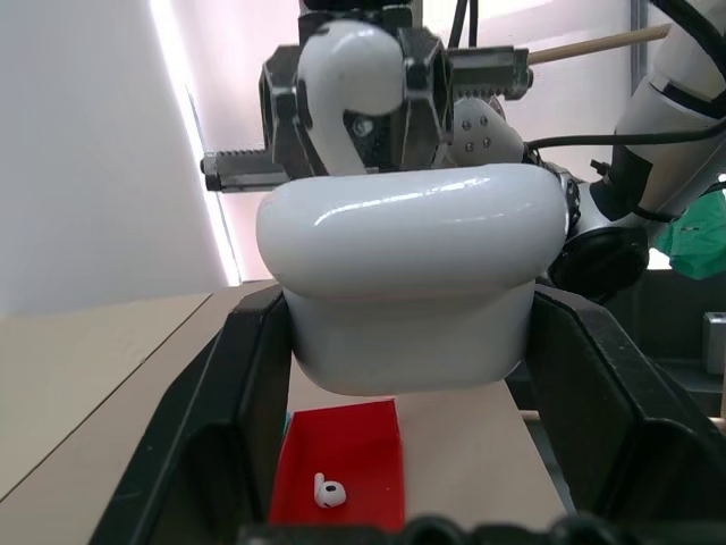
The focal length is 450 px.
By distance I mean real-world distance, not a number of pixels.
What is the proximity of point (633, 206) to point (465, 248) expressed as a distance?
30.3 centimetres

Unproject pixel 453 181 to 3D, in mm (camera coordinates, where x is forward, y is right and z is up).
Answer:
(75, 15, 16)

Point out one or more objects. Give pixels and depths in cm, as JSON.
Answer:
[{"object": "white case", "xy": [408, 274], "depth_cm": 7.4}]

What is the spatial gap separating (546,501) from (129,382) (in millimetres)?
409

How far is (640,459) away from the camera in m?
0.06

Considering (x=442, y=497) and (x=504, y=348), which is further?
(x=442, y=497)

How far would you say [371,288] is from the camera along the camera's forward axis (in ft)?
0.25

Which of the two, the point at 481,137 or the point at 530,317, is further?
the point at 481,137

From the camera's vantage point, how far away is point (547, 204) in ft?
0.24

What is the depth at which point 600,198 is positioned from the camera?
0.33m

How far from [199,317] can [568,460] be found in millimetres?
604

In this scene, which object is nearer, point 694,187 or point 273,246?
point 273,246

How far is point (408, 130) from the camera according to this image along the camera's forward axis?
11.9 cm

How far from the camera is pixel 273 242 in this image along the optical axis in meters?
0.08

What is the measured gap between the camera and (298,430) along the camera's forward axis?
29.5 centimetres

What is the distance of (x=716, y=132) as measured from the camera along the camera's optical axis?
0.833 ft

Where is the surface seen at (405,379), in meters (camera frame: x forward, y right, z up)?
(0.092, 0.009, -0.022)
